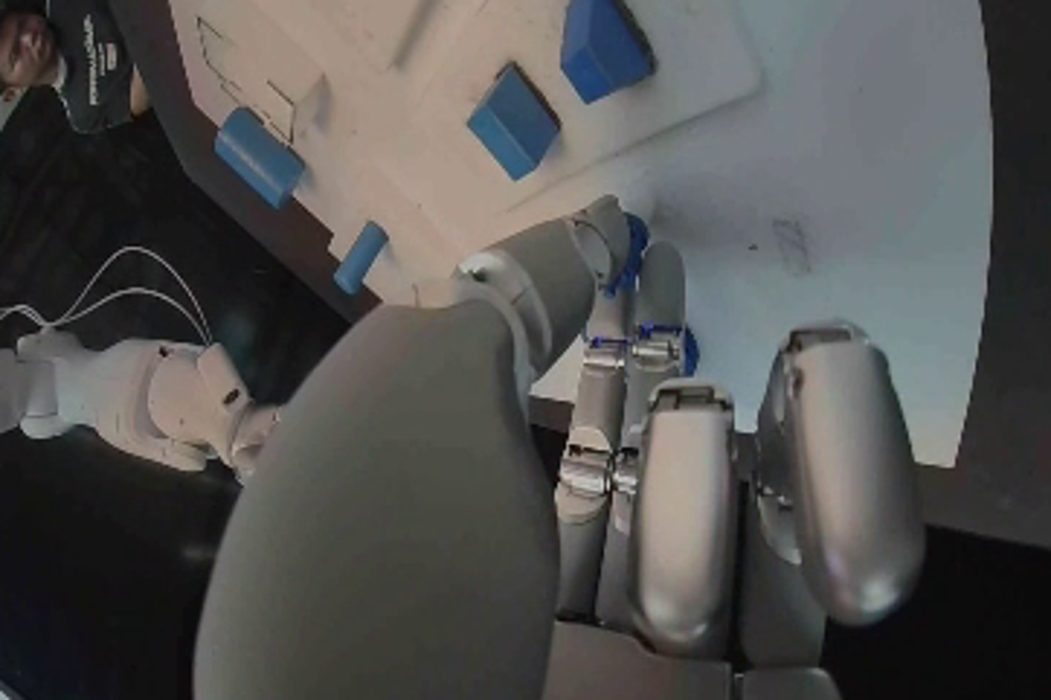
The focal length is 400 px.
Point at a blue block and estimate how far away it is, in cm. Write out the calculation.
Location: (512, 120)
Opposite edges: (488, 91), (541, 156)
Apparent size = sqrt((541 - 488)^2 + (156 - 91)^2) = 84 px
Real size: about 2.1 cm
Depth = focal length * real size / apparent size = 400 * 2.1 / 84 = 10.0 cm
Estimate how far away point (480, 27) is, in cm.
9.4
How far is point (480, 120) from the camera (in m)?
0.10
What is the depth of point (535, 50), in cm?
9.3
